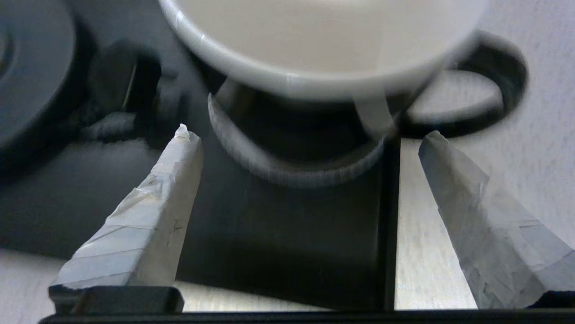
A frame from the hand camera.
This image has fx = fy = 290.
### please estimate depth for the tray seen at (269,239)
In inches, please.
Somewhere near 5.5 in.

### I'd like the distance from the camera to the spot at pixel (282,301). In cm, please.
That's 13.2 cm.

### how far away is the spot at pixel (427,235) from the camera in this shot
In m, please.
0.139 m, roughly.

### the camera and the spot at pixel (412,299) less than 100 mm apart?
No

